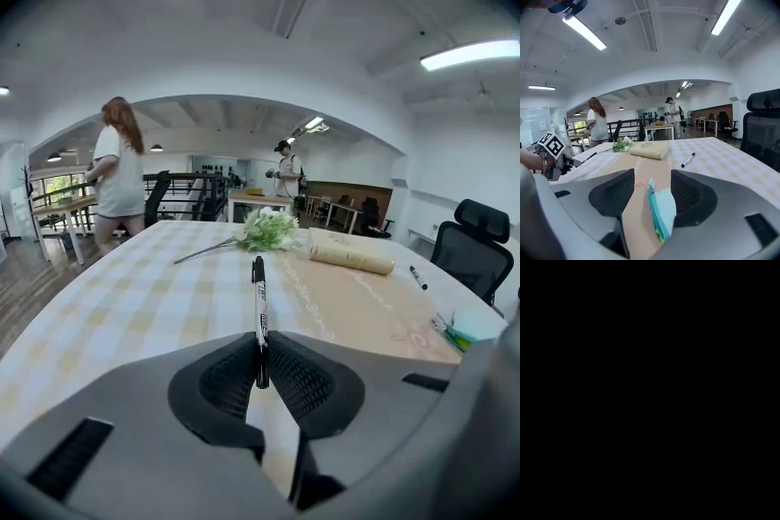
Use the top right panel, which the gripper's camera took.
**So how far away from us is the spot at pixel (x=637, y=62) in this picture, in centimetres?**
The camera is 240.4 cm from the spot at pixel (x=637, y=62).

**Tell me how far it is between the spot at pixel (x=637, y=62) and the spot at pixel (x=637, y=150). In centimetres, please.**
332.5 cm or so.

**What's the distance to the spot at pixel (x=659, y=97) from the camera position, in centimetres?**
516.4 cm or so.

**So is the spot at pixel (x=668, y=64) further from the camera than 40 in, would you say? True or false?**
true

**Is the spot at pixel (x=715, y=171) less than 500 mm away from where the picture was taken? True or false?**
true

